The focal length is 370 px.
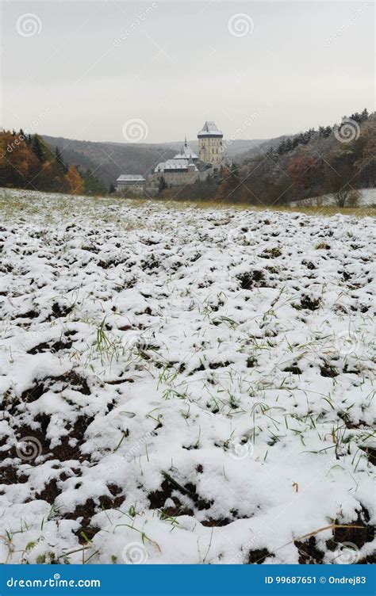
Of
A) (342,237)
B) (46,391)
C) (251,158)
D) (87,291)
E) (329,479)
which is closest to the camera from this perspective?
(329,479)

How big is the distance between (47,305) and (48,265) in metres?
1.60

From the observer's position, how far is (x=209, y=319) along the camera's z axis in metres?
4.15

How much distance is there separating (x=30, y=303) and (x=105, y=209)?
9.20m

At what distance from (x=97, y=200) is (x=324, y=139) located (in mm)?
31320

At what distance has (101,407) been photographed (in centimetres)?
279

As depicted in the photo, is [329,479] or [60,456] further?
[60,456]

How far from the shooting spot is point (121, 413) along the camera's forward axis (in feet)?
8.75

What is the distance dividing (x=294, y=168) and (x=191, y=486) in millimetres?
36061

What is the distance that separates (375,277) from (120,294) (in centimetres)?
350

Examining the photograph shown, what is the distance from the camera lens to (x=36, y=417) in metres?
2.79

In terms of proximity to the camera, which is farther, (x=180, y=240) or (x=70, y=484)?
(x=180, y=240)

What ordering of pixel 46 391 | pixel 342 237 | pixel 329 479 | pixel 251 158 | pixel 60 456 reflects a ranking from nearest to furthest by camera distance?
pixel 329 479
pixel 60 456
pixel 46 391
pixel 342 237
pixel 251 158

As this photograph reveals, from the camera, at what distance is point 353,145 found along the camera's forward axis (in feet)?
108

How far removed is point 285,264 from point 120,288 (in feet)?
8.59

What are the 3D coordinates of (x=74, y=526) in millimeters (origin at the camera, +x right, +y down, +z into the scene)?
(-593, 1192, 1940)

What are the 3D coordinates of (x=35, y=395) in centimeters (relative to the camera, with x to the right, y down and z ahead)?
(-123, 78, 300)

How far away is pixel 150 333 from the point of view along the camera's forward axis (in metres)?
3.90

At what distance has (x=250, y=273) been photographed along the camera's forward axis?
5.38m

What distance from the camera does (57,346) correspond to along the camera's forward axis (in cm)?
360

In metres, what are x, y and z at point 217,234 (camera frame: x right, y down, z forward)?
(0.66, -1.42, 8.28)

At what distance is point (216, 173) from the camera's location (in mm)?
47062

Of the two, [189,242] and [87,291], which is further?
[189,242]
